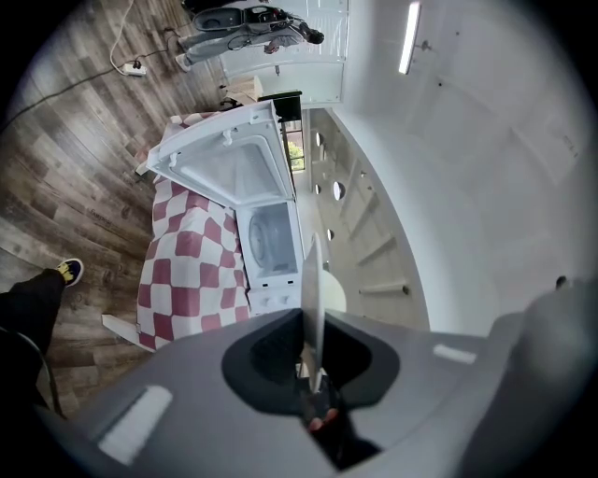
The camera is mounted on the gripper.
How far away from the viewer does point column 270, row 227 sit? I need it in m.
0.794 m

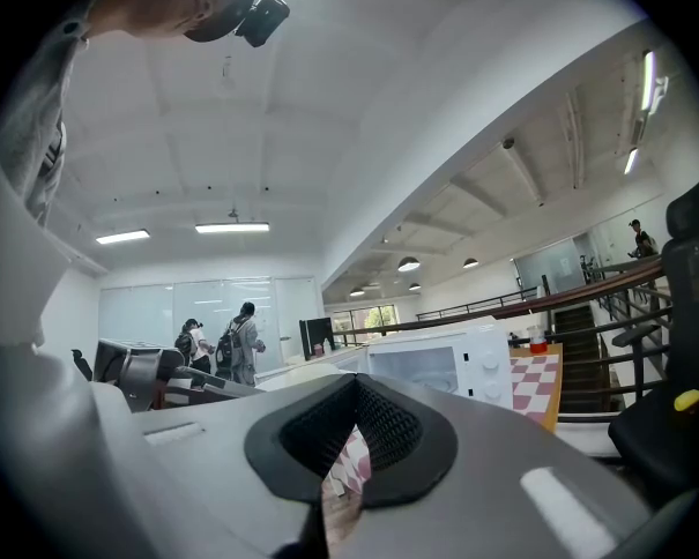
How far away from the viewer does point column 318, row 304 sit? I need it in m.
4.017 m

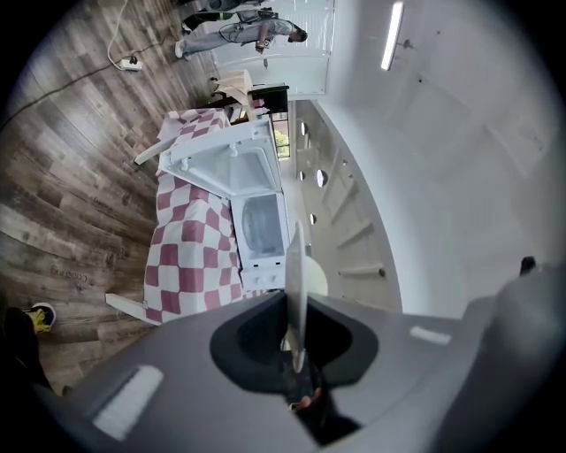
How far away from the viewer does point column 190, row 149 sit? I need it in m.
0.206 m

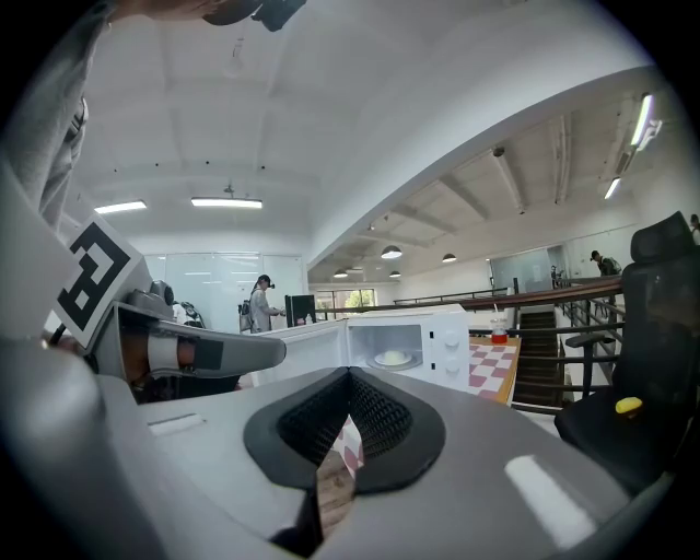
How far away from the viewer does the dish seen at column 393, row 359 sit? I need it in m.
0.633 m

